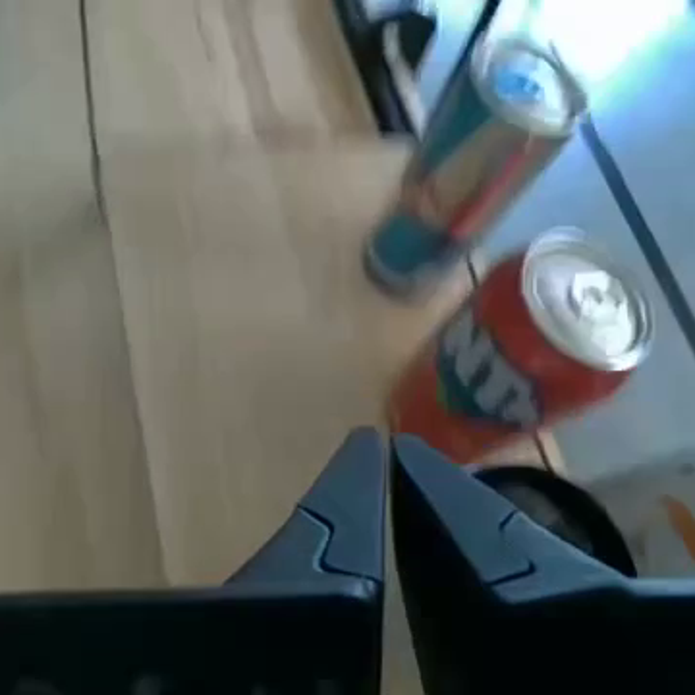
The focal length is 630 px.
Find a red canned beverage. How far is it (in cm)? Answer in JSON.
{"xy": [541, 346], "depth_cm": 21.2}
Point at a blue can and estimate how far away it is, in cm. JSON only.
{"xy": [510, 109], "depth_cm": 23.8}
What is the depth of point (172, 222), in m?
0.330
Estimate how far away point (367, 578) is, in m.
0.058
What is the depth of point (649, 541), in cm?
18.9
